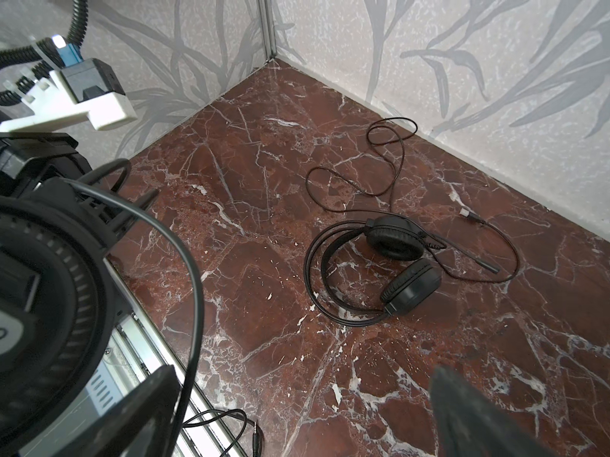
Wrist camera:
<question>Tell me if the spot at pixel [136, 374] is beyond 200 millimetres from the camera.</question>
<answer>yes</answer>
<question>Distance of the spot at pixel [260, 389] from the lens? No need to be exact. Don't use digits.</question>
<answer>four hundred twenty-three millimetres</answer>
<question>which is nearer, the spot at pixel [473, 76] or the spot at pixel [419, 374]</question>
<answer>the spot at pixel [419, 374]</answer>
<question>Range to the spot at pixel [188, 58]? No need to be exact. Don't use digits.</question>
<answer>seven hundred fourteen millimetres</answer>
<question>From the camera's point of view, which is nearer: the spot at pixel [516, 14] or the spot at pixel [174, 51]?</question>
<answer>the spot at pixel [516, 14]</answer>
